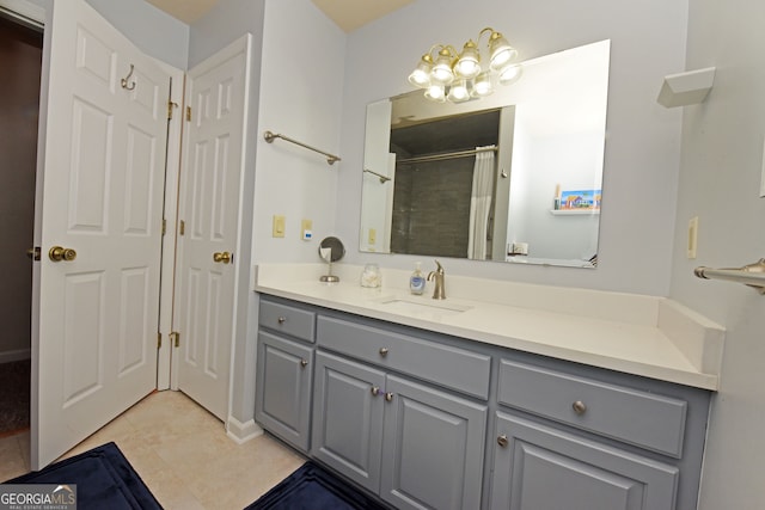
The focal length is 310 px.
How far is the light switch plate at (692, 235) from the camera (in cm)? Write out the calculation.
Endpoints: (693, 217), (691, 258)
Actual size ≈ 12.6 cm
Size in the image = √((693 - 691)² + (258 - 217)²) = 41 px
Depth = focal length × actual size / size in the image = 310 × 12.6 / 41 = 95.3 cm
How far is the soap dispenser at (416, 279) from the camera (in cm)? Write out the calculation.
Endpoints: (419, 263), (414, 295)
Actual size ≈ 16.9 cm
Size in the image = √((419 - 414)² + (295 - 263)²) = 32 px
Depth = focal length × actual size / size in the image = 310 × 16.9 / 32 = 163.7 cm
